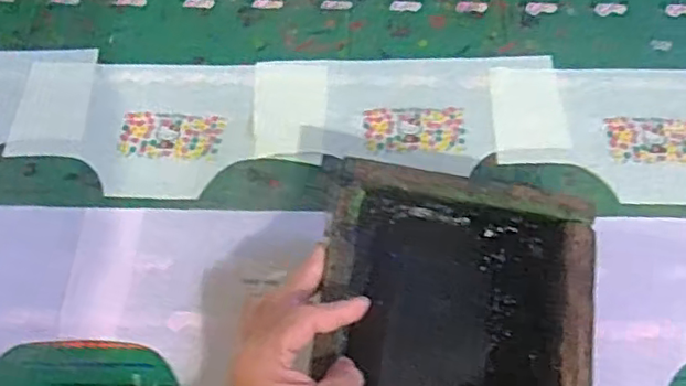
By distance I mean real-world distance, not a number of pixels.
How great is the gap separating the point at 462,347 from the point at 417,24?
36.6 centimetres

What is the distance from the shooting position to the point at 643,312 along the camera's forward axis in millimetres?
593

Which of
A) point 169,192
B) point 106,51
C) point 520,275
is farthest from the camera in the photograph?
point 106,51

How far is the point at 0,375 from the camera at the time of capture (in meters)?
0.584

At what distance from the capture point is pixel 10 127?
69.3cm

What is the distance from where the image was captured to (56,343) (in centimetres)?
60.4

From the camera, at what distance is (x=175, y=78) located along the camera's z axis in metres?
0.721

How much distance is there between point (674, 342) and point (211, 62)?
51.9cm

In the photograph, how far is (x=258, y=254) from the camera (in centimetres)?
62.6

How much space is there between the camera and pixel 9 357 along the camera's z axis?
592 mm

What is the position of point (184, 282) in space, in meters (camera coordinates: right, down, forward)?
(-0.140, 0.078, 0.616)

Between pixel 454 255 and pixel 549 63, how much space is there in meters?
0.263

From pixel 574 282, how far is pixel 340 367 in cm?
19.4

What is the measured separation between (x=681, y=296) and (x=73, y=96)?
2.009ft

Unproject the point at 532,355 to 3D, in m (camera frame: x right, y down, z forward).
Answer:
(0.151, 0.128, 0.560)

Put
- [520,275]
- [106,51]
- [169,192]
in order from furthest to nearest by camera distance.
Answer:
1. [106,51]
2. [169,192]
3. [520,275]

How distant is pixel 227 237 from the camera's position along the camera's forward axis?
631 millimetres

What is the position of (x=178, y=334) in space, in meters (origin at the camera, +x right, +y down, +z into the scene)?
(-0.141, 0.119, 0.599)

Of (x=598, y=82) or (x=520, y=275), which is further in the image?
(x=598, y=82)

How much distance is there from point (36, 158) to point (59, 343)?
18.9 cm

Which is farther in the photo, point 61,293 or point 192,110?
point 192,110

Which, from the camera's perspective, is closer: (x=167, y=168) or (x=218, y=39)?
(x=167, y=168)

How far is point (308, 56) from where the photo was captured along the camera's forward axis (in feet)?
2.423
